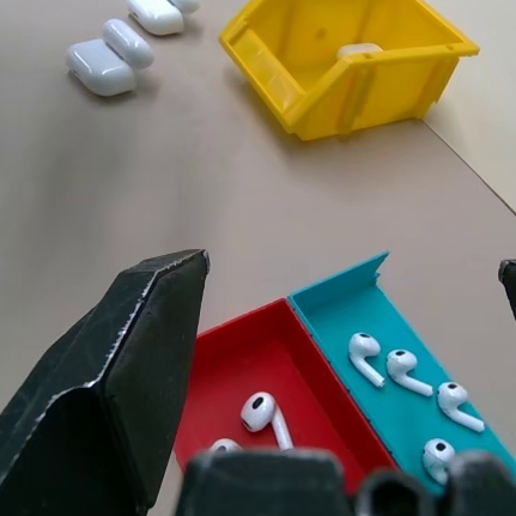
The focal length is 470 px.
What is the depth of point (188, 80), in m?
0.383
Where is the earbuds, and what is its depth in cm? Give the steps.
Pixel: (401, 374)
Endpoints: (394, 351), (417, 393)
Size in the image = sqrt((417 - 394)^2 + (393 - 351)^2) = 48 px
True size ≈ 2.5 cm
Distance from the camera = focal length * true size / size in the image = 470 * 2.5 / 48 = 24.5 cm
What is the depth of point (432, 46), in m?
0.396
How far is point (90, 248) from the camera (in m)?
0.262
